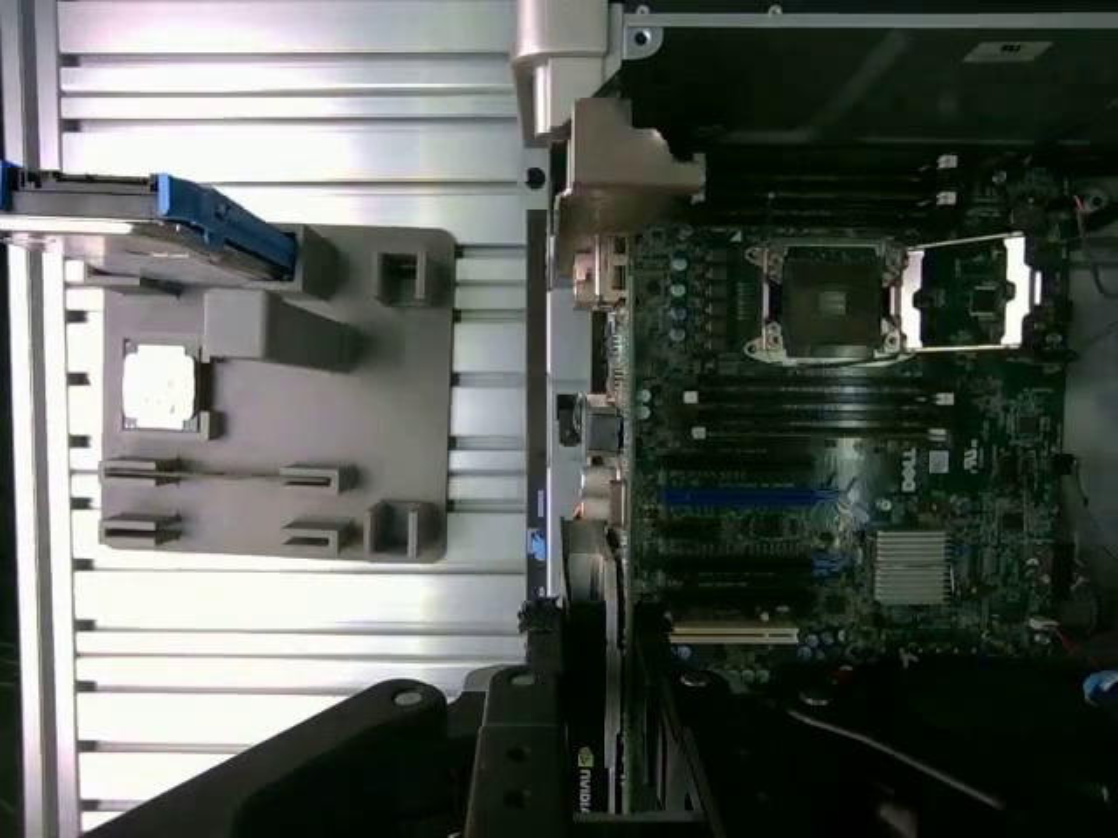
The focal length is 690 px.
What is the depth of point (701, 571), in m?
0.414
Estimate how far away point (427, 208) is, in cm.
42.6
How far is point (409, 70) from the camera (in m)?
0.422
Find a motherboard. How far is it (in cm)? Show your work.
Position in the image: (841, 384)
Edges: (833, 203), (863, 660)
Span in the image = sqrt((863 - 833)^2 + (660 - 203)^2) = 458 px
Physical span ≈ 27.4 cm
Distance = focal length * physical span / span in the image = 690 * 27.4 / 458 = 41.3 cm
